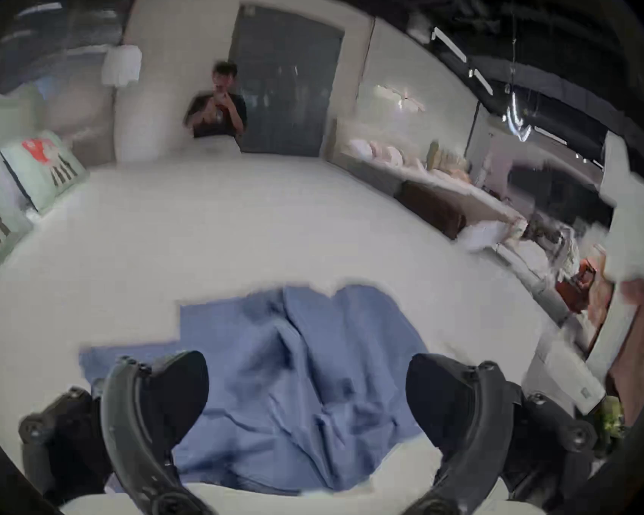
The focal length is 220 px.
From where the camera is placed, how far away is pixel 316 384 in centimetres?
21.8

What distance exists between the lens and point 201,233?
0.415m

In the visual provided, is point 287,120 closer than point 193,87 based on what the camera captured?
No

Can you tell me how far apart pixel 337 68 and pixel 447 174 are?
3.129 m

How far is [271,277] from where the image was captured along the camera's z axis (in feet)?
1.168

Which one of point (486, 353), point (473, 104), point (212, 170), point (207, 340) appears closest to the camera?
point (207, 340)

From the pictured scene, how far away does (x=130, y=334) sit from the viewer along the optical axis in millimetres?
195

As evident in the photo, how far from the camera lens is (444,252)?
62.2cm

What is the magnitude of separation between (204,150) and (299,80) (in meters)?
1.930

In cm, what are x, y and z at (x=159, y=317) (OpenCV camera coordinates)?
(-22.1, 8.3, 23.3)

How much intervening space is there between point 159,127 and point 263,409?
284.8cm

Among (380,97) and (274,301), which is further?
(380,97)

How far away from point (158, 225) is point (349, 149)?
2.866m

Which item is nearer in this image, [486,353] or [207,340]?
[207,340]

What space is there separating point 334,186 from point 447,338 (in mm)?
767

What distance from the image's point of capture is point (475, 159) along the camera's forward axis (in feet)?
15.428

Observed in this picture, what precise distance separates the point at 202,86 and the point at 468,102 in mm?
5437

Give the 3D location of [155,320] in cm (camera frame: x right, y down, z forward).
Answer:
(-22.3, 8.7, 22.6)

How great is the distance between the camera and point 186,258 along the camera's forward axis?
341 mm

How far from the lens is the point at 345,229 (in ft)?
1.882

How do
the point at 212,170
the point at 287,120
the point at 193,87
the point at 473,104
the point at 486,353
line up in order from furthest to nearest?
the point at 473,104
the point at 287,120
the point at 193,87
the point at 212,170
the point at 486,353

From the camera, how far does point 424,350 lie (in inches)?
11.19

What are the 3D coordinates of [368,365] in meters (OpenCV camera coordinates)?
(0.059, 0.135, 0.246)
